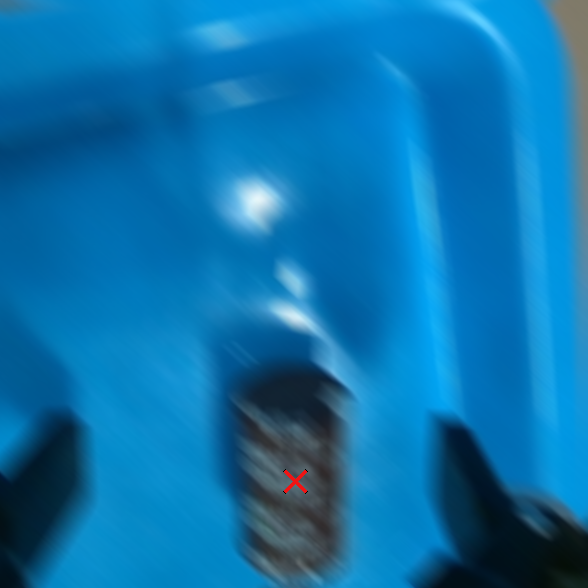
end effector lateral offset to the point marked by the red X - Right: 1.0 cm.
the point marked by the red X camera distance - 14.1 cm.
